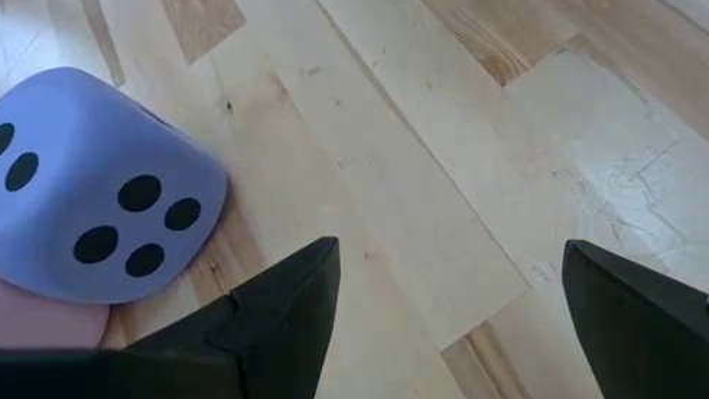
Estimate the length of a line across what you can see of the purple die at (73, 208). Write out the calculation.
Actual size ≈ 8.3 cm
Opposite edges: (22, 286), (142, 106)
Size in pixels = √((142 - 22)² + (286 - 106)²) = 216 px
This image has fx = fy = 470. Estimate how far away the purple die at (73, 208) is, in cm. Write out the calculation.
Depth = focal length × actual size / size in pixels = 470 × 8.3 / 216 = 18.1 cm
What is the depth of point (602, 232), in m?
0.179
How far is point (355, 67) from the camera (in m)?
0.249
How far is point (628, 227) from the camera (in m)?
0.177
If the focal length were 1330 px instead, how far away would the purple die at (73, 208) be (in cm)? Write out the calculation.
Depth = focal length × actual size / size in pixels = 1330 × 8.3 / 216 = 51.1 cm
